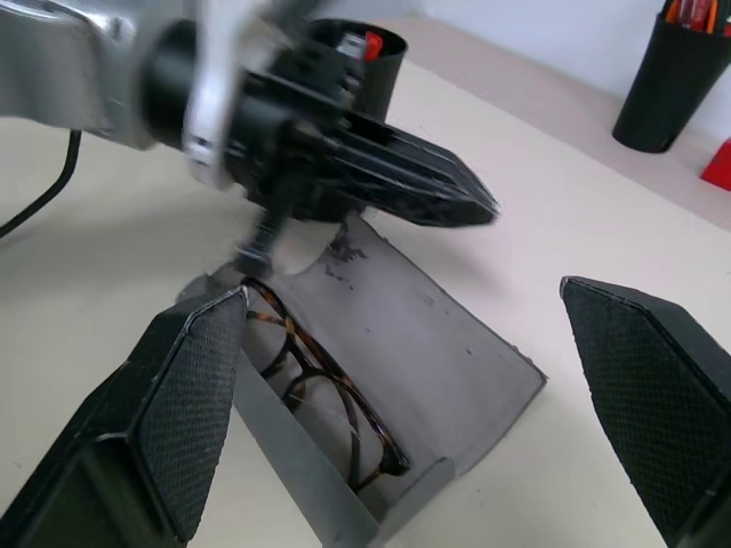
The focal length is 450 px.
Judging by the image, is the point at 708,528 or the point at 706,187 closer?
the point at 708,528

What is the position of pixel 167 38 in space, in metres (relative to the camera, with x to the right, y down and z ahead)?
(-0.073, -0.088, 0.167)

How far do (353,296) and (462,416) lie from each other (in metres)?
0.091

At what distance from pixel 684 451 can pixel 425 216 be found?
0.444 ft

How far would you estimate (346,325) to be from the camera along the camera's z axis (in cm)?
24.7

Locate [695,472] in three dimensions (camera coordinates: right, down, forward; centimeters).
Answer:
(4.6, 2.7, 6.1)

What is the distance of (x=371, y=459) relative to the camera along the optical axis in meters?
0.194

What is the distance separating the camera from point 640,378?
2.90 inches

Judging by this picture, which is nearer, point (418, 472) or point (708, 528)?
point (708, 528)

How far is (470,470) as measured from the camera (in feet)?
0.636

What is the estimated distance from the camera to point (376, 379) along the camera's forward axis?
0.732 feet

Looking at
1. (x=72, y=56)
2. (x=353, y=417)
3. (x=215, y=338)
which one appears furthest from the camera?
(x=353, y=417)

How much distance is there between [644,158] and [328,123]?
1.388ft

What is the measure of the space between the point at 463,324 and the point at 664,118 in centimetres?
36.6

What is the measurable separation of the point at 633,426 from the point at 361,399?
14.9 cm

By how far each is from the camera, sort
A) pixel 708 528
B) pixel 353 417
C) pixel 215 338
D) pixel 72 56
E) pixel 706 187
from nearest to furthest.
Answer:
pixel 708 528 → pixel 215 338 → pixel 72 56 → pixel 353 417 → pixel 706 187

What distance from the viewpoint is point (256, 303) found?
0.247 metres

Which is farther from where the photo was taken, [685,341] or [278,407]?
[278,407]

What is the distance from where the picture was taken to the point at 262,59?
0.568 feet

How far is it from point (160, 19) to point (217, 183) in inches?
2.44

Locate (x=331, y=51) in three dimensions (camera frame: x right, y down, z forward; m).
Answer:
(-0.014, -0.096, 0.193)

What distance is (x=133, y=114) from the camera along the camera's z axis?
0.174 metres

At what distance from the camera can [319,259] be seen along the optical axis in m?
0.281
